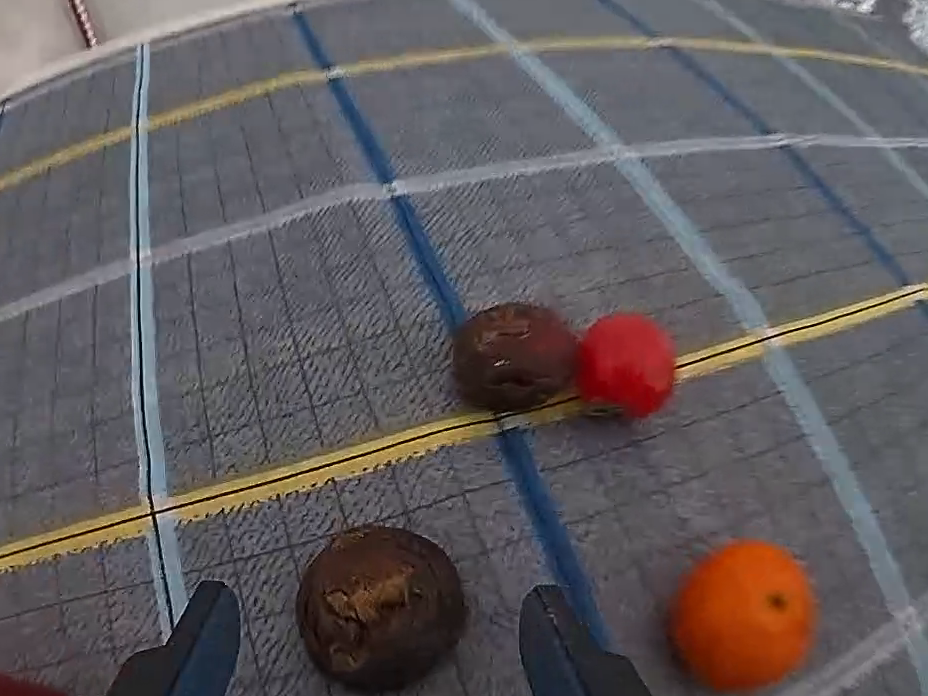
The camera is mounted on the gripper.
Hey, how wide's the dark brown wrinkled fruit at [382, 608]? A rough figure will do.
Maybe 38 mm.
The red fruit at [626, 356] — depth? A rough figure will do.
I'd estimate 155 mm.
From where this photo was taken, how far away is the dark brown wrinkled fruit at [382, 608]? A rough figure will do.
Estimated at 129 mm.
